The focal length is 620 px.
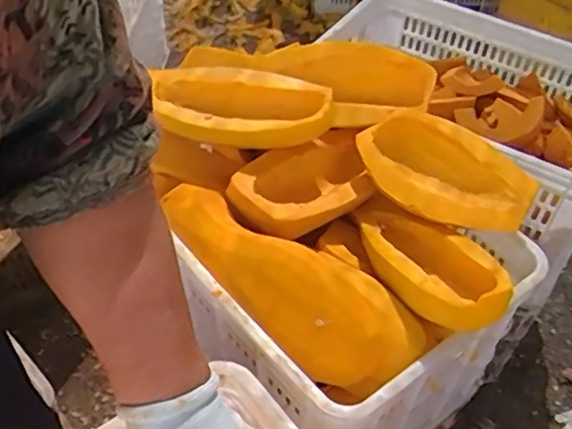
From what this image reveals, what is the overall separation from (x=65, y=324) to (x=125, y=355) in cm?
102.4

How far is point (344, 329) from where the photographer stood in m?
0.635

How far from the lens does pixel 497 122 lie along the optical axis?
1052mm

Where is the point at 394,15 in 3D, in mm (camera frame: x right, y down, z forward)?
(206, -372, 1199)

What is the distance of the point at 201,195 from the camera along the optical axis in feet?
2.591

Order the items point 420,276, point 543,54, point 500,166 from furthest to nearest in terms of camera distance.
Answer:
1. point 543,54
2. point 500,166
3. point 420,276

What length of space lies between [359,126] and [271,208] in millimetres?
187

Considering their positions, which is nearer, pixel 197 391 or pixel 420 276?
pixel 197 391

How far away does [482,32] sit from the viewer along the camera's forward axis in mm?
1119

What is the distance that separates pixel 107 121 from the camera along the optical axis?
1.139ft

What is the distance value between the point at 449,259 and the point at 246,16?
1616 millimetres

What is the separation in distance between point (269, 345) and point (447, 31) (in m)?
0.771

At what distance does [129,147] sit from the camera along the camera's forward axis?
34.9 cm

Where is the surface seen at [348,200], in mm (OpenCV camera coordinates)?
(79, -17, 791)

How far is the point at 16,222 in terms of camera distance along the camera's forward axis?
14.08 inches

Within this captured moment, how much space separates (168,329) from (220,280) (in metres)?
0.346

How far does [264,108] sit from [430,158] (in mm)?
226

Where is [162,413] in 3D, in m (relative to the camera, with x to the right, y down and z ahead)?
(-0.070, 0.113, 0.347)

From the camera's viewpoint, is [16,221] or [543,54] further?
[543,54]

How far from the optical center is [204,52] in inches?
35.43

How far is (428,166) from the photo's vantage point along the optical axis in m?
0.809

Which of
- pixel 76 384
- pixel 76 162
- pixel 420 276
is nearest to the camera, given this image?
pixel 76 162

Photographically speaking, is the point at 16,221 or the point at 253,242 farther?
the point at 253,242
